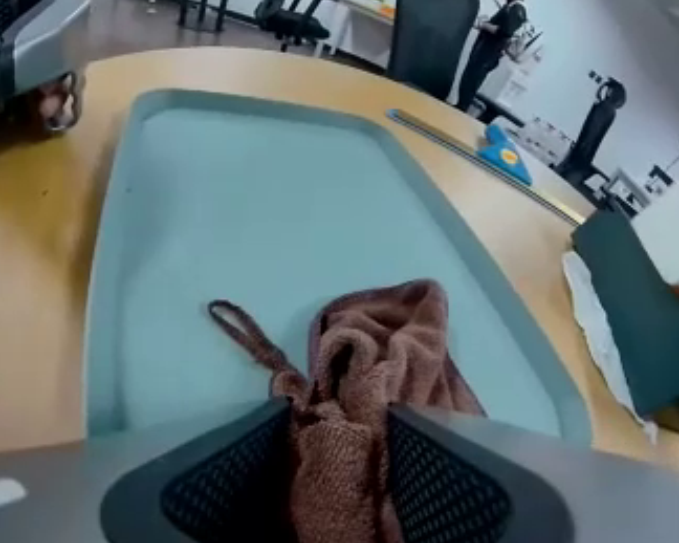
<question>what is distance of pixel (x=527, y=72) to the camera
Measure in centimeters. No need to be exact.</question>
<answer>312</answer>
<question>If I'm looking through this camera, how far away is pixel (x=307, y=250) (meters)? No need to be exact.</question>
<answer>0.19</answer>
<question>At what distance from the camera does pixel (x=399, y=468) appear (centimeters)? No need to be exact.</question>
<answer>10</answer>
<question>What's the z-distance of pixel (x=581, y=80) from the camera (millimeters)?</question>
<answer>2995</answer>
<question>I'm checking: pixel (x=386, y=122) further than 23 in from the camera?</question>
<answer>no</answer>
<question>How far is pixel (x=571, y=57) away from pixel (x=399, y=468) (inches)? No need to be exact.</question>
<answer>186</answer>
